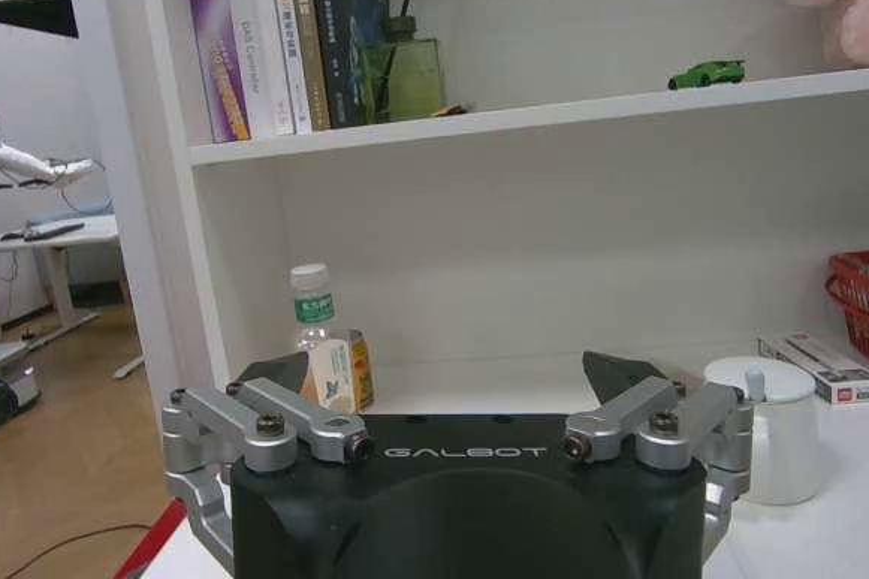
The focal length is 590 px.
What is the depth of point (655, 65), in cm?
75.0
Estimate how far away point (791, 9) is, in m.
0.718
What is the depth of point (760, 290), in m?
0.790
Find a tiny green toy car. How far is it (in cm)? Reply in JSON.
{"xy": [706, 74], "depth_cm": 57.1}
